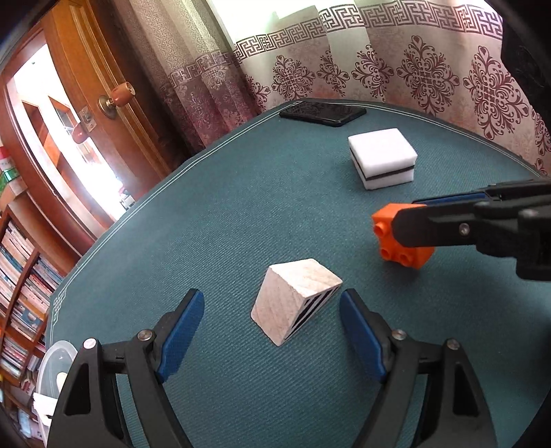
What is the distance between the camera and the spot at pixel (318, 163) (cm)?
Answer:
22.2 centimeters
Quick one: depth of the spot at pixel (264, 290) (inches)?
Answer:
4.7 inches
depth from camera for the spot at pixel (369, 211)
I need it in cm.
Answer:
15.5 centimeters
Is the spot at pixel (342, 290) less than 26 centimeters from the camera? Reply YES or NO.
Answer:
YES
